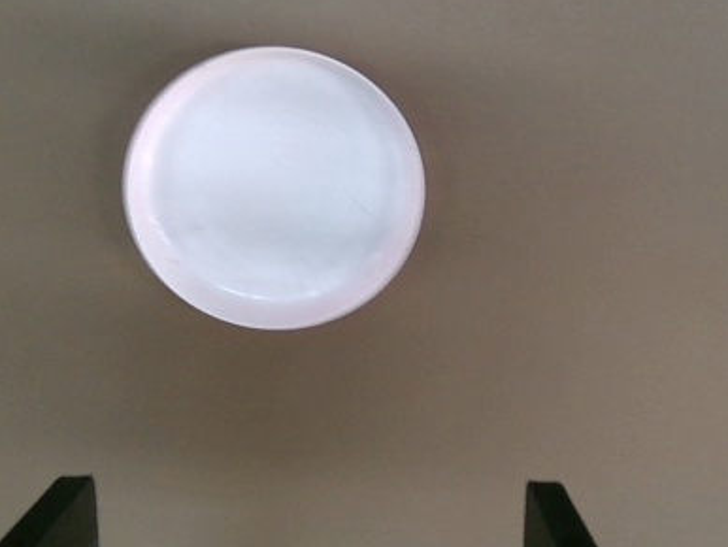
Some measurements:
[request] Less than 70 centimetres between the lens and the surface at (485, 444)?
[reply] Yes
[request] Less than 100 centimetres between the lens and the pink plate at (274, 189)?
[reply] Yes
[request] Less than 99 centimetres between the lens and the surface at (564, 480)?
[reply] Yes
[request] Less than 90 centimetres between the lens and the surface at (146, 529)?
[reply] Yes
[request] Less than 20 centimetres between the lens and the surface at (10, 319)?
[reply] No
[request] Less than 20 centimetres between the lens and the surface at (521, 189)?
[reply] No
